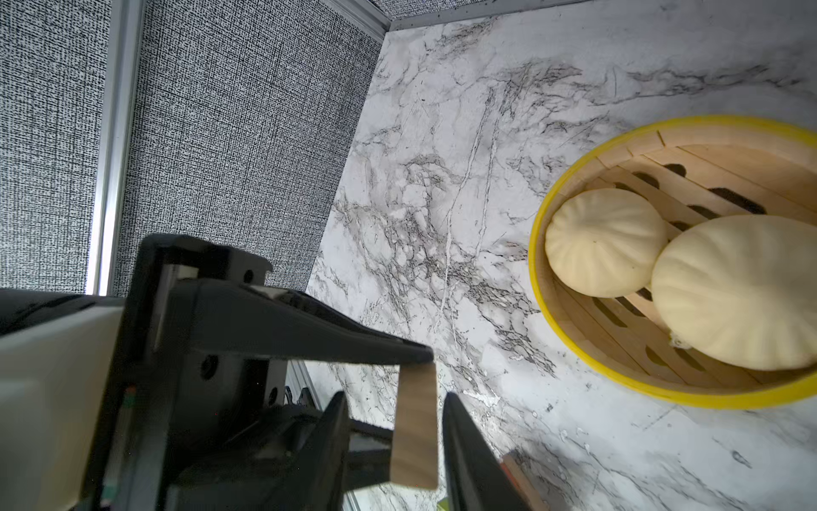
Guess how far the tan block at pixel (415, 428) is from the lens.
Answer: About 8.9 centimeters from the camera.
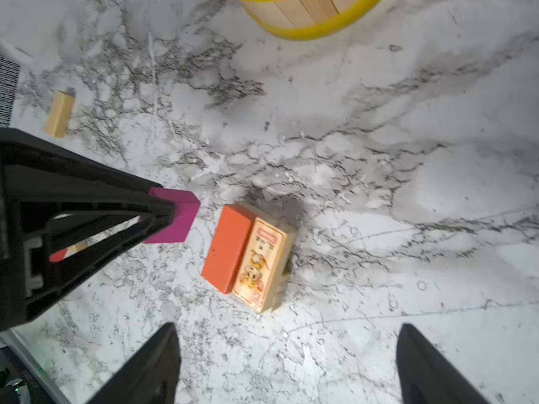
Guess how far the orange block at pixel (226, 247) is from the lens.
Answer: About 23.0 centimeters from the camera.
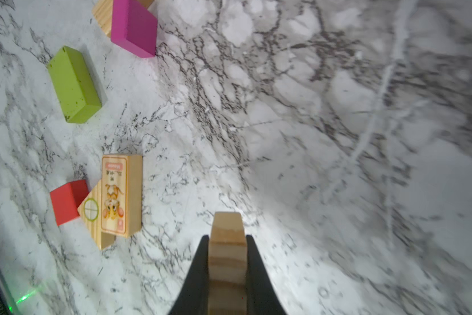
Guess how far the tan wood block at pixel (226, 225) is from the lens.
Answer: About 8.3 centimeters from the camera.
